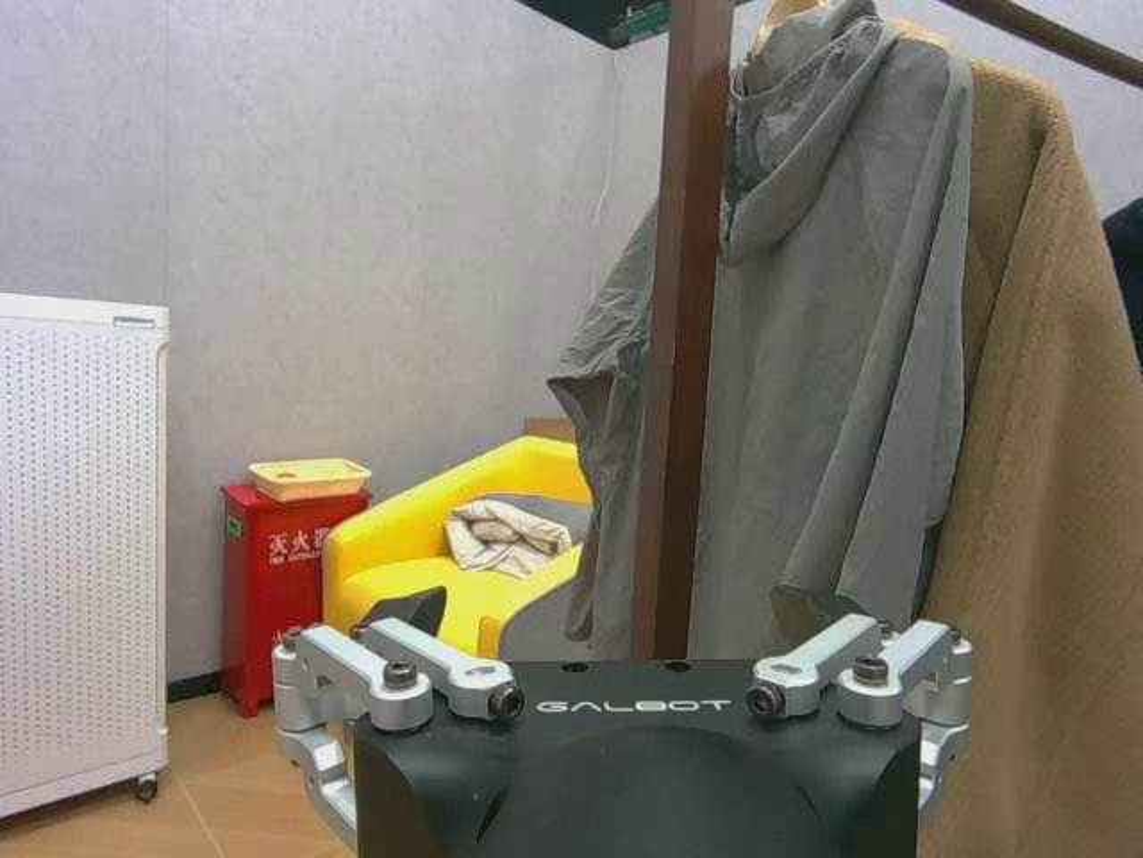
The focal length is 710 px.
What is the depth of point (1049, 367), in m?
0.441
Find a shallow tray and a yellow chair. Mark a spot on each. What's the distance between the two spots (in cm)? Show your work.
Shallow tray: at (309, 478), depth ≈ 190.0 cm
Yellow chair: at (447, 517), depth ≈ 208.4 cm
Gap across the image ≈ 36.2 cm
Depth gap = 208.4 − 190.0 = 18.4 cm
Straight-line distance = √(gap across the image² + depth gap²) = √(36.2² + 18.4²) = 40.6 cm
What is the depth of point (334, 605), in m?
1.894
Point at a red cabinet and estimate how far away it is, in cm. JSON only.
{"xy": [284, 590], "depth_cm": 186.3}
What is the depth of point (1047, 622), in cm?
42.9
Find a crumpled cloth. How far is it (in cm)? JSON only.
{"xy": [506, 531], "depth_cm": 199.6}
